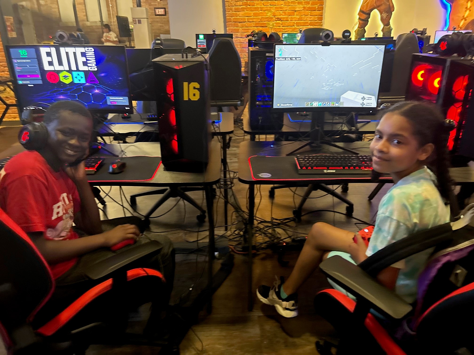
I'm about to grab the pc tower at pixel <183, 111>. How wide is it in metres? Round it. about 0.2 metres
The pc tower at pixel <183, 111>, the computer monitor at pixel <71, 75>: bigger? the computer monitor
Which is farther out, the pc tower at pixel <183, 111> or the computer monitor at pixel <71, 75>? the computer monitor
How much distance separates the camera from the monitor stand at pixel <319, 135> in metres? Round it. about 2.1 metres
